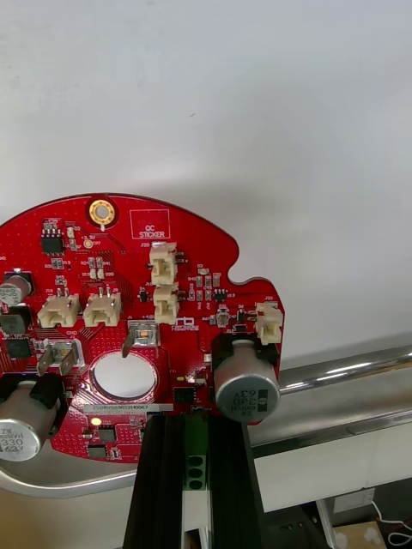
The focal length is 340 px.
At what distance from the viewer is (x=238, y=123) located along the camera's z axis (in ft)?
0.404

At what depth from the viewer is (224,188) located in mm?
133

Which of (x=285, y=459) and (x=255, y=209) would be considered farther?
(x=285, y=459)

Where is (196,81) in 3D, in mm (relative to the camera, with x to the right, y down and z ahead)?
(0, -64, 115)

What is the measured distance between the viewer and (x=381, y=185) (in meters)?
0.143

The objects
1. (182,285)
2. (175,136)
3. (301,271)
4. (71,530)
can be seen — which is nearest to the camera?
(182,285)

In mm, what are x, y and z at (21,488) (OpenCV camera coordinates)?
(-78, 99, 149)

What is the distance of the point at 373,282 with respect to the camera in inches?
6.52

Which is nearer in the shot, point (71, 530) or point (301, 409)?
point (301, 409)

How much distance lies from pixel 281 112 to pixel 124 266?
82 millimetres

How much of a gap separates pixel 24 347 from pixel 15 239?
0.033 m

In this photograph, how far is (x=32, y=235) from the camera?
3.56 inches

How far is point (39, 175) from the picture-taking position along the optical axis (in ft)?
0.394

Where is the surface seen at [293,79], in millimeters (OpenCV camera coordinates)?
(34, -67, 119)

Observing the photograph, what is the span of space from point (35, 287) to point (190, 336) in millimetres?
47

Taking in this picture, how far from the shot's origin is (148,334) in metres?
0.101

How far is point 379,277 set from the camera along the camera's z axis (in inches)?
6.49

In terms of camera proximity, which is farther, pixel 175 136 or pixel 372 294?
pixel 372 294

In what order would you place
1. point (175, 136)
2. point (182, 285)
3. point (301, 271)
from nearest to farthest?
point (182, 285) < point (175, 136) < point (301, 271)

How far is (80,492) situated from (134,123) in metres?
0.163

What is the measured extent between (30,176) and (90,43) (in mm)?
48

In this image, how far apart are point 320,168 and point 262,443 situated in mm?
129

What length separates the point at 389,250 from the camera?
15.8cm
